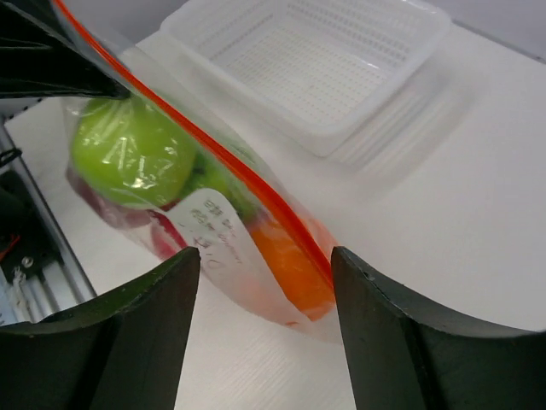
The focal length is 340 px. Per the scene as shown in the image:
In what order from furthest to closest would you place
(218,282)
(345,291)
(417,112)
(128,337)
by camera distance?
(417,112)
(218,282)
(345,291)
(128,337)

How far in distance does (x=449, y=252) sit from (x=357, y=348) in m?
0.327

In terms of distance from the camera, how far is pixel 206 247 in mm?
209

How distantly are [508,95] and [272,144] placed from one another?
0.350 metres

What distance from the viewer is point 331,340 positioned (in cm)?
35.6

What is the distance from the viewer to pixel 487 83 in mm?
496

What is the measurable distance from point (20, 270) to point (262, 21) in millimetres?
563

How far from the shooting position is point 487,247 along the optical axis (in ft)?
1.250

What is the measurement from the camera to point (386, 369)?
3.24 inches

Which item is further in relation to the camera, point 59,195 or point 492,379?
point 59,195

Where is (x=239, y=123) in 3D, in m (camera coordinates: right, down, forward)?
(-0.052, -0.132, 0.523)

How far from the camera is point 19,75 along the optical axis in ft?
0.543

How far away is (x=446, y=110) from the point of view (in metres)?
0.482

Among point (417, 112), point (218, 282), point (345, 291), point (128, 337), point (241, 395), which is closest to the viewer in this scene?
point (128, 337)

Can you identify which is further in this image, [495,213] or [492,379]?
[495,213]

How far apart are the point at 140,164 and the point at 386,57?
468 mm

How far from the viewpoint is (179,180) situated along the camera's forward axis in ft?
0.628

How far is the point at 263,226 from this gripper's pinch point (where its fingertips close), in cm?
4.5

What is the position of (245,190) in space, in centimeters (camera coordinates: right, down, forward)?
(-1.5, -0.9, 18.6)

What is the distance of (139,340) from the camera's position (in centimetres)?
8.1

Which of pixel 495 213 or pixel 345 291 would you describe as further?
pixel 495 213

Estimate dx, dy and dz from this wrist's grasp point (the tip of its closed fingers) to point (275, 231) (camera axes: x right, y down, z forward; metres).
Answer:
(0.005, -0.007, 0.041)

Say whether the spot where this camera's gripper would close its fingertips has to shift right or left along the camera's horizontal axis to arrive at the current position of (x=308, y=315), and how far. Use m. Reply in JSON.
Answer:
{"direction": "right", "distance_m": 0.026}

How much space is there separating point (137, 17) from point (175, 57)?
0.178 metres

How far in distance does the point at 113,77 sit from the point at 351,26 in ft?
1.594

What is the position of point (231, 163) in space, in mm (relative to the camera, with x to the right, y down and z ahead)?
(-21, -22, 170)

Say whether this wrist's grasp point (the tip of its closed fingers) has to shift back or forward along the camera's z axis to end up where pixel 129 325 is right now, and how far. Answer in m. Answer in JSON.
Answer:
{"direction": "back", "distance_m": 0.074}
